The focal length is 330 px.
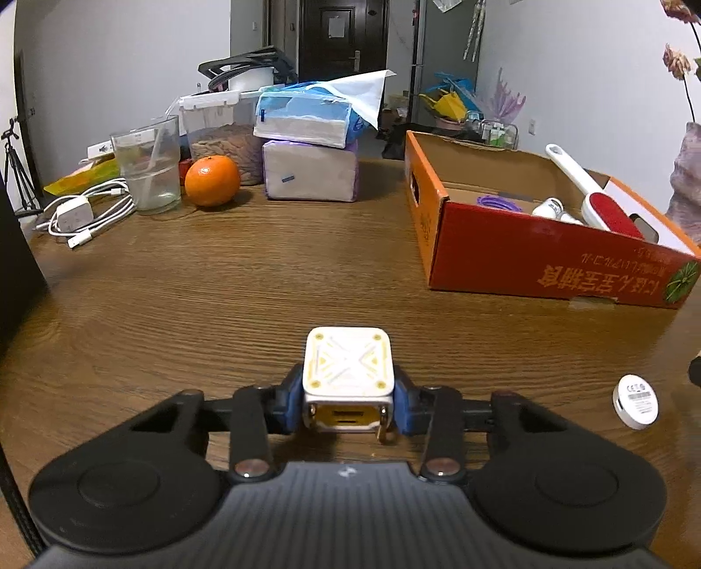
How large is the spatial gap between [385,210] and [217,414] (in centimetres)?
28.7

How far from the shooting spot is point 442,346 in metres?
0.19

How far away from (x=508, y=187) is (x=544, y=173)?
0.197ft

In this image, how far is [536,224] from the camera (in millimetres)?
189

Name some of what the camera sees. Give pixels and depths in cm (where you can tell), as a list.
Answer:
- small white bottle (550, 208): 31.5 cm
- purple coil (497, 202)
- glass (146, 169)
- red lint brush (607, 214): 27.3 cm
- box (547, 262): 20.8 cm
- white charger cable (83, 214)

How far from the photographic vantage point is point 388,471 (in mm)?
58

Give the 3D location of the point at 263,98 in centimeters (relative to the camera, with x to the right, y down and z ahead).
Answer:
(-8.8, -19.9, 28.7)

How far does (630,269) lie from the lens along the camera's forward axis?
20.2cm

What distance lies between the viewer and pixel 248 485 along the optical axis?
0.05 m

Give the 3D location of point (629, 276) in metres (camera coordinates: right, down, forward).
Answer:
(0.245, -0.013, 0.208)

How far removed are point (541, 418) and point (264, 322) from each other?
0.553 feet

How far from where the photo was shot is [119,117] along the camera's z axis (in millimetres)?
2067

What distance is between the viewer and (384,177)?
1.367 ft

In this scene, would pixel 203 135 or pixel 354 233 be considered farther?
pixel 203 135

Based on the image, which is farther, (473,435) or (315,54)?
(315,54)

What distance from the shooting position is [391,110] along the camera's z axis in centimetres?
377.4

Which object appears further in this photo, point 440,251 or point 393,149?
point 393,149

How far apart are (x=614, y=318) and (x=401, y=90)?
4580mm
